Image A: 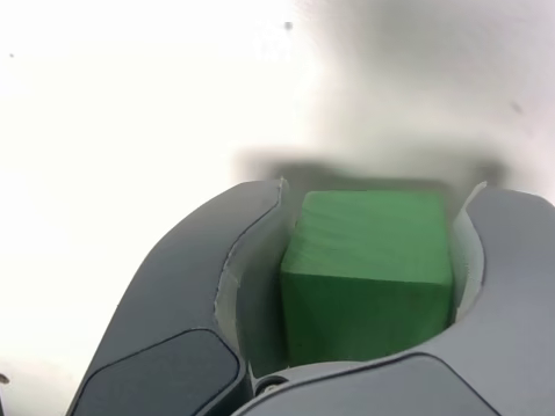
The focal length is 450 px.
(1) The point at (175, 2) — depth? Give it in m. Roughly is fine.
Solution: 0.14
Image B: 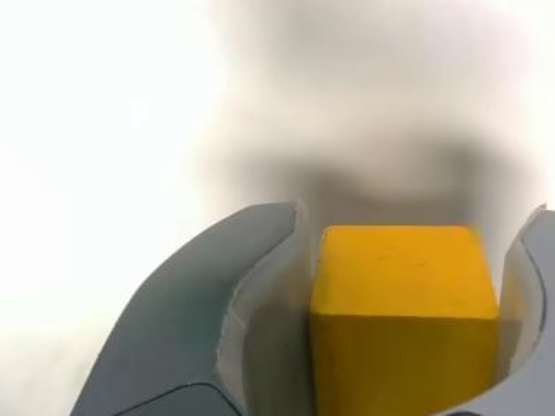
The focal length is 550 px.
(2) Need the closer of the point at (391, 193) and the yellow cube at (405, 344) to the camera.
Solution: yellow cube at (405, 344)
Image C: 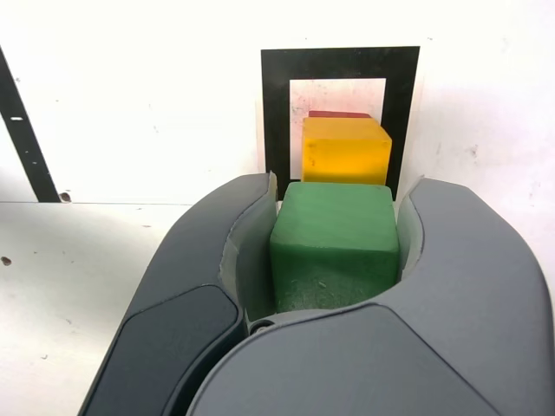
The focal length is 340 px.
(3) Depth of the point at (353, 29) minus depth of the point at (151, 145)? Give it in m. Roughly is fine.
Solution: -0.04
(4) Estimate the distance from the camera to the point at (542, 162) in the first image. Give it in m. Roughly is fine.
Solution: 0.14
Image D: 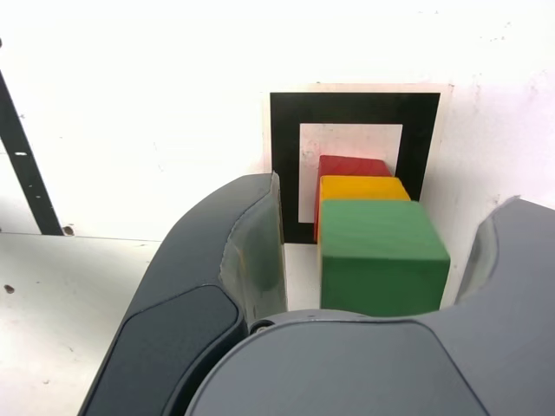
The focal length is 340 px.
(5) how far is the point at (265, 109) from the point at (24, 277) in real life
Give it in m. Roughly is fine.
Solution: 0.26
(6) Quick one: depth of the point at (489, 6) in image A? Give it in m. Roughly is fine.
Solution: 0.12
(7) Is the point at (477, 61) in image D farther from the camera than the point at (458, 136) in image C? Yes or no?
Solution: No.
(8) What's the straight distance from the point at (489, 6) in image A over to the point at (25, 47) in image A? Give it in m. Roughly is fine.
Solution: 0.14
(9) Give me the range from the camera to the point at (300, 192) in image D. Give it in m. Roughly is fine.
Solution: 0.23
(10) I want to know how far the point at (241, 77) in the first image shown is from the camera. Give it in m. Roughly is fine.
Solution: 0.15
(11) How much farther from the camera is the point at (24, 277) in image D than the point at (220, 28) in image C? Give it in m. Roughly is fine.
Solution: 0.09
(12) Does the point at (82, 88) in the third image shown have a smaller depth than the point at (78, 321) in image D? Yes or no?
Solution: Yes.
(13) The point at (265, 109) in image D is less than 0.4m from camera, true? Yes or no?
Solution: Yes.
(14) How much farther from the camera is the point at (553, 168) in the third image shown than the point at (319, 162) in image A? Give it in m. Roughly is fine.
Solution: 0.08
